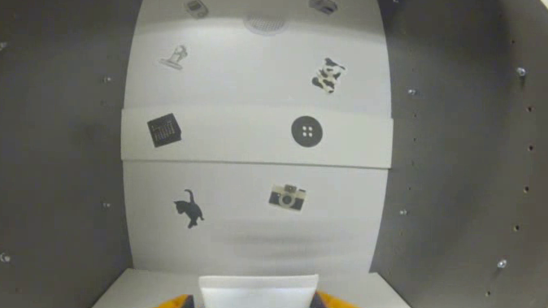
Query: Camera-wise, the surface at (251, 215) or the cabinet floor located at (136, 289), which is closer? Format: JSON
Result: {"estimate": "cabinet floor located at (136, 289)"}
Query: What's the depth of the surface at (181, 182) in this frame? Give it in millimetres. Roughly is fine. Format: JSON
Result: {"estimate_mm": 316}
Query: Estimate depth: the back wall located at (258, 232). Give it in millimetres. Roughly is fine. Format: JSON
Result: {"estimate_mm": 321}
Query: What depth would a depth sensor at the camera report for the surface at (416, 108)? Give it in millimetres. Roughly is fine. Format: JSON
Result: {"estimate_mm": 287}
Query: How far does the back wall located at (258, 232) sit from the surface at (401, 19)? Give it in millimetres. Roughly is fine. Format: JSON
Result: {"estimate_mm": 393}
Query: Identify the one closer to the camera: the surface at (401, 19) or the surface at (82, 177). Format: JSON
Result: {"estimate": "surface at (82, 177)"}
